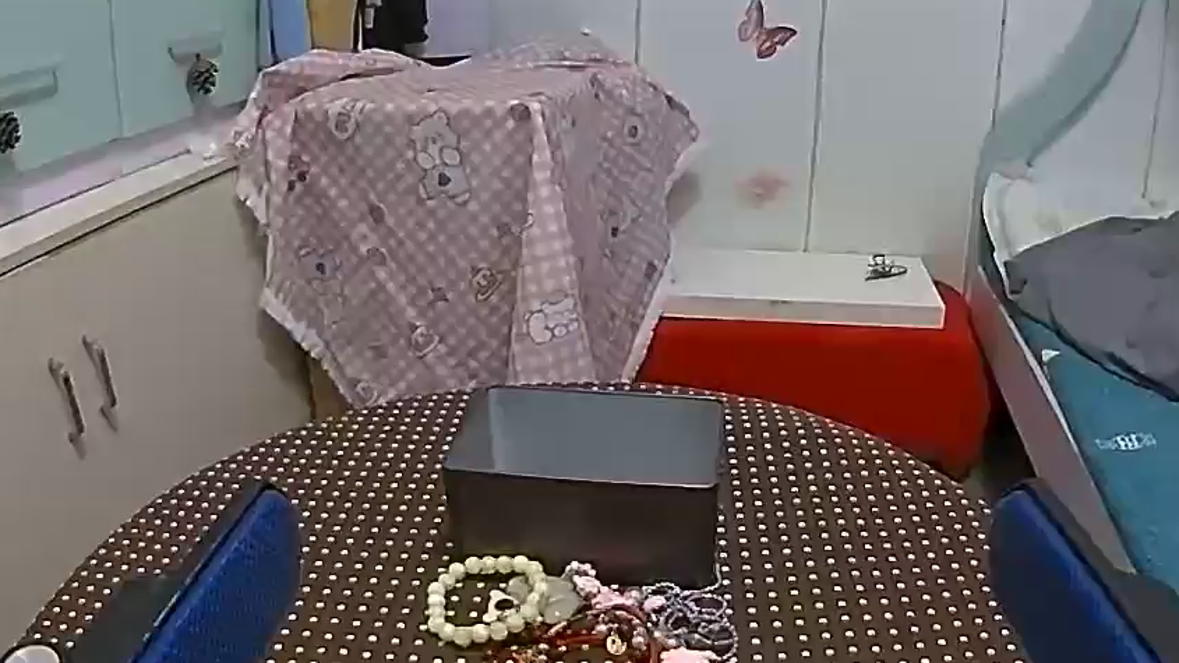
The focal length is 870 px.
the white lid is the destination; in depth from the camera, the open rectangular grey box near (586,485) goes farther
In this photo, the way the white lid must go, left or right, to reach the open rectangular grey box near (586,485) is left.
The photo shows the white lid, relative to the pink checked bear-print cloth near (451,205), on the right.
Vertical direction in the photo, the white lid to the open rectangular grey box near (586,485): down.
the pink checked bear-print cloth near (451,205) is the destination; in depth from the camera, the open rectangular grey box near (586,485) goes farther
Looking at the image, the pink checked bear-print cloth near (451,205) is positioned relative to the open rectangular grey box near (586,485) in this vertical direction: up.
